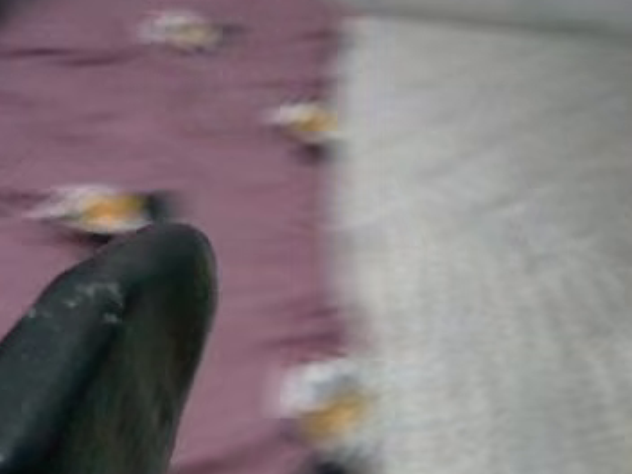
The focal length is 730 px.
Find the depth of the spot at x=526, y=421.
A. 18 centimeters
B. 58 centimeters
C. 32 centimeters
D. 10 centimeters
B. 58 centimeters
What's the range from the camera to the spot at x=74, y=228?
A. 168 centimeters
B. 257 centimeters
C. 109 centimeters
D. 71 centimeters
D. 71 centimeters
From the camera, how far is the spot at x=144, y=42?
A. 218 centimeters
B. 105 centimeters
B. 105 centimeters
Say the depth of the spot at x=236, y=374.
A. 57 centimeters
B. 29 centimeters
A. 57 centimeters
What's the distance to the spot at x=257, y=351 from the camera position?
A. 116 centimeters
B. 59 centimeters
B. 59 centimeters
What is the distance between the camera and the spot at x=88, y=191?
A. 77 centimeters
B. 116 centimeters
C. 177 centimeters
A. 77 centimeters
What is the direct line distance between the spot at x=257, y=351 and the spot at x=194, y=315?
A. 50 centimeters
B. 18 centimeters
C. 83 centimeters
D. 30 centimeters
A. 50 centimeters
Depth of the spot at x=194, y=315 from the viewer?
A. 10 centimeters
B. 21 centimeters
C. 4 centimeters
A. 10 centimeters
